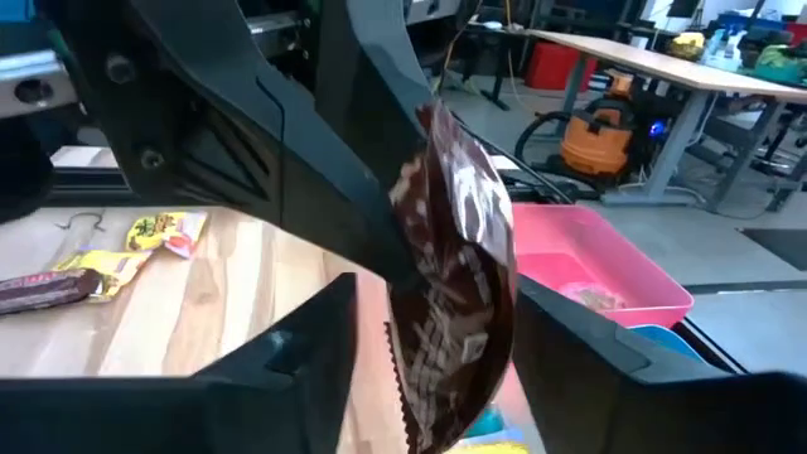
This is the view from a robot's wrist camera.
Prompt: If the dark brown candy bar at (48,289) tows the yellow packet at (172,228) behind it, which way is the pair heading in the image, right or left?
Response: Left

Prompt: If the photo were mistakenly rotated 180 degrees and then flipped top-to-bottom, which side of centre would the dark brown candy bar be on, right or left?
Response: Right

Prompt: Which way should the yellow packet at (172,228) be pushed to move it toward the middle of the photo, left or right?
Response: Right

